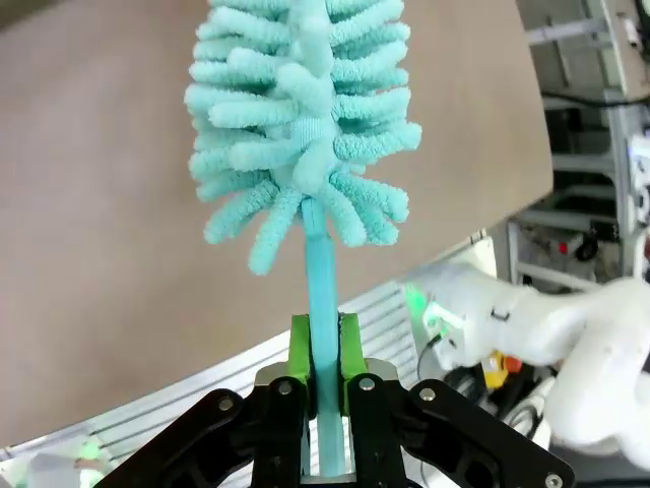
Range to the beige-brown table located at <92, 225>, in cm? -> I'd estimate 29.9 cm.
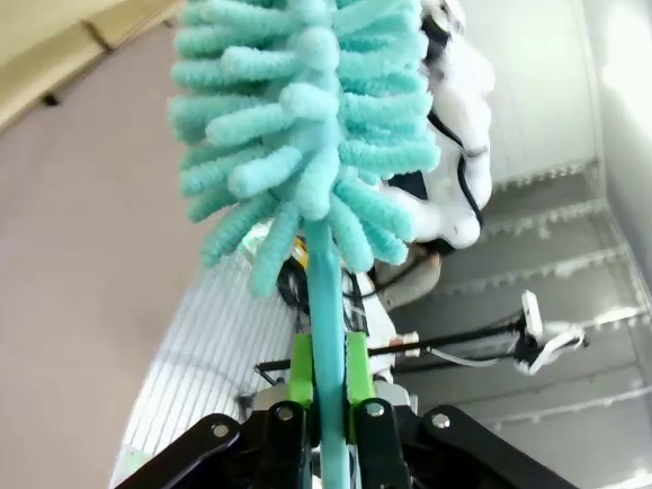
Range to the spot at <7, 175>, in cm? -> I'd estimate 42.9 cm.
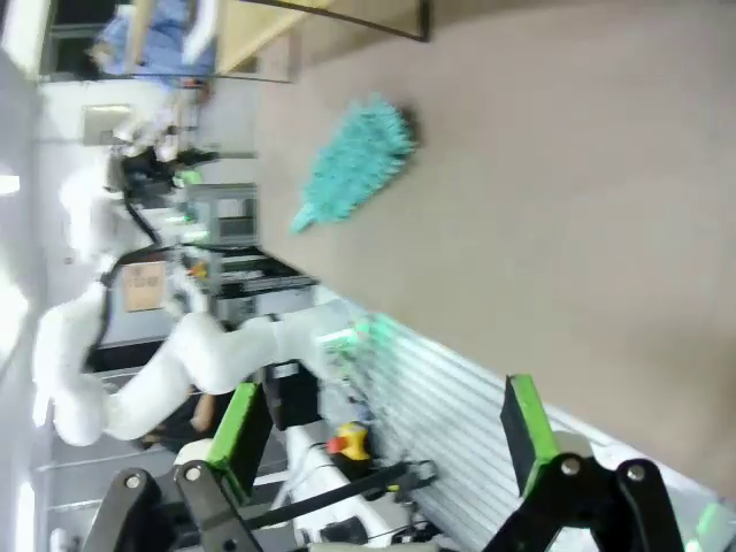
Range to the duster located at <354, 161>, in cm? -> I'd estimate 57.6 cm.
